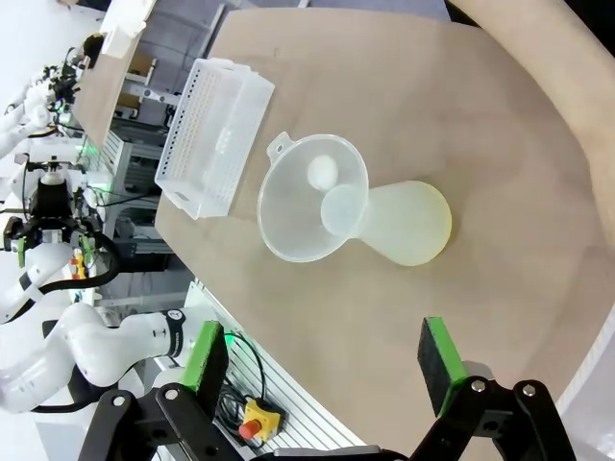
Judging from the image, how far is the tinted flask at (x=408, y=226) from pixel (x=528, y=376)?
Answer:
It comes to 22.7 cm.
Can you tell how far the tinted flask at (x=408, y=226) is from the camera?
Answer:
Roughly 33.1 cm from the viewpoint.
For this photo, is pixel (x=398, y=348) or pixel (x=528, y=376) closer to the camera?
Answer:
That would be pixel (x=528, y=376).
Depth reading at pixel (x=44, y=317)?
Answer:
Around 272.1 cm.
